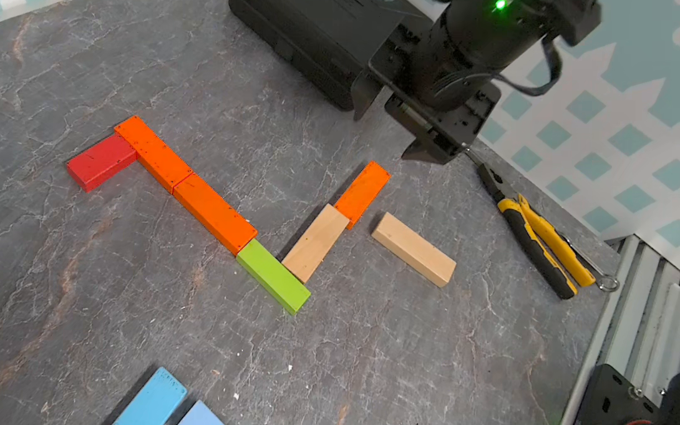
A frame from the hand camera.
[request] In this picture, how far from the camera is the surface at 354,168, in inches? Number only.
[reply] 20.2
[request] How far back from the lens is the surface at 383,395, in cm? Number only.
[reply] 38.2
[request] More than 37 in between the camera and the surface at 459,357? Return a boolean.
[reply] False
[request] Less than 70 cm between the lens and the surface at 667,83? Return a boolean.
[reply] True
